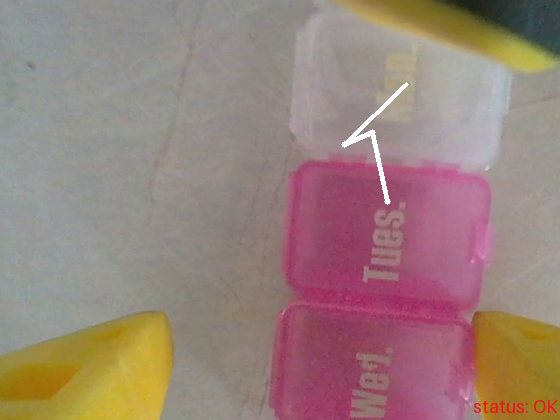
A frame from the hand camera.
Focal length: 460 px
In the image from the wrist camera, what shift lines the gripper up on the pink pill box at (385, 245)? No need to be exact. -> right: 1 cm, up: 2 cm
